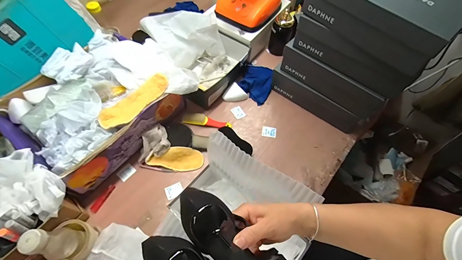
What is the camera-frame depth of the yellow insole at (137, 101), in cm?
61.0
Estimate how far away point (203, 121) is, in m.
0.739
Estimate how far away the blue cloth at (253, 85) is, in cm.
83.2
